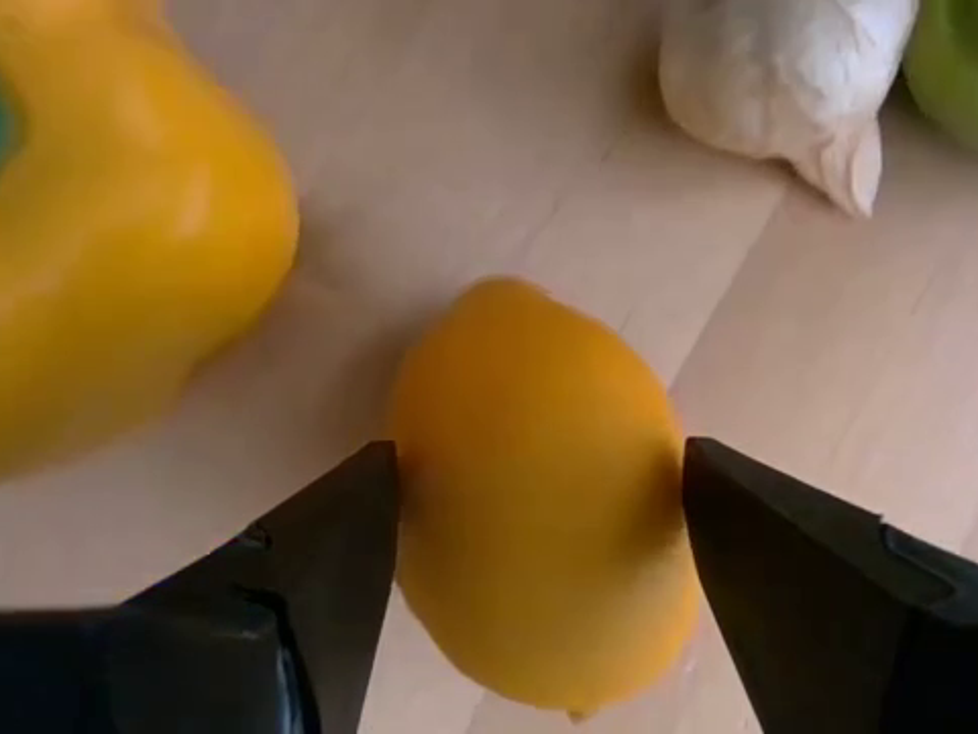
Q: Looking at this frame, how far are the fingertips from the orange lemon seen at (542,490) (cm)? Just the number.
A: 1
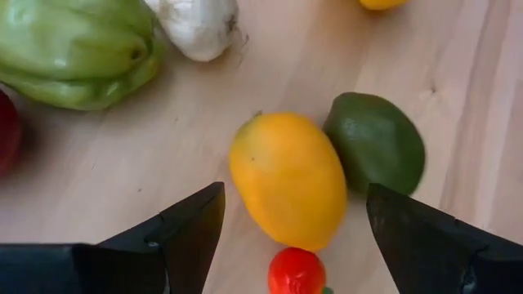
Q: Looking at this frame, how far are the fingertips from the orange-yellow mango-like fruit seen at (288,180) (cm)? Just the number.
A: 1
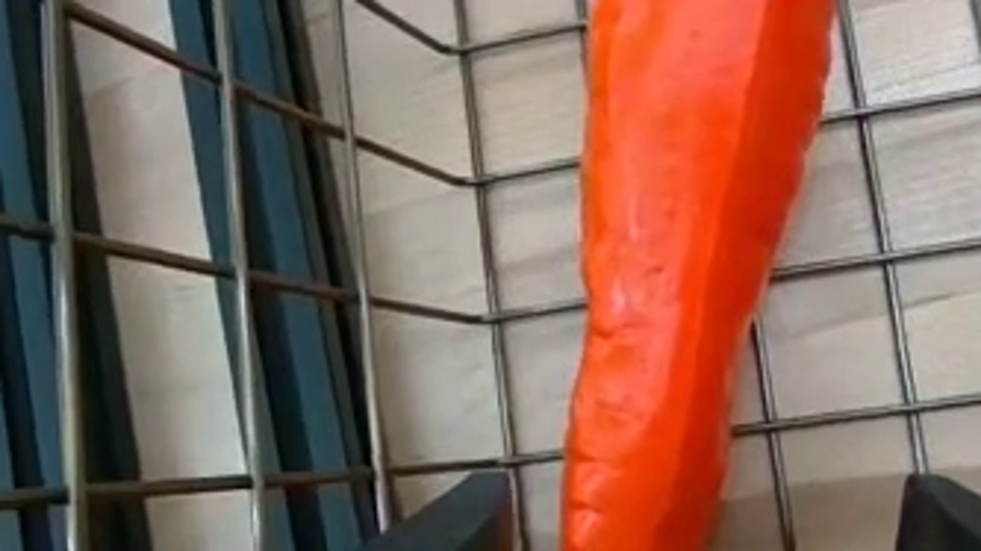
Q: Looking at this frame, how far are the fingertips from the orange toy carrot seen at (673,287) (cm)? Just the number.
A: 4
